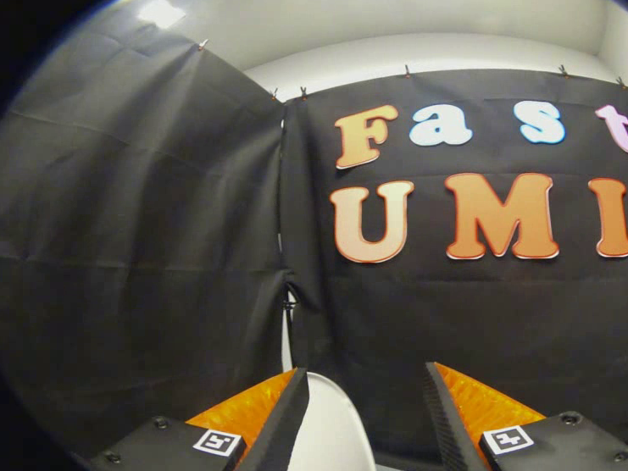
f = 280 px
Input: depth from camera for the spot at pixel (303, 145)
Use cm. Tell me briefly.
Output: Relative to the camera, the spot at pixel (303, 145) sits at a depth of 133.6 centimeters.
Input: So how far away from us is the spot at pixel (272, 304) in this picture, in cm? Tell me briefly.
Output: The estimated depth of the spot at pixel (272, 304) from the camera is 111.1 centimeters.
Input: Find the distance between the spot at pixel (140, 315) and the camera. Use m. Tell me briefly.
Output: Relative to the camera, the spot at pixel (140, 315) sits at a depth of 0.654 meters.
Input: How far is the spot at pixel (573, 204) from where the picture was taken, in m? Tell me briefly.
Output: The estimated depth of the spot at pixel (573, 204) from the camera is 0.619 meters.
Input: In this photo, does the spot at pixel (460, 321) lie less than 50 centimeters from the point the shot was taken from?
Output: No
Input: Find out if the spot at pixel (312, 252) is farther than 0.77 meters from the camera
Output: Yes
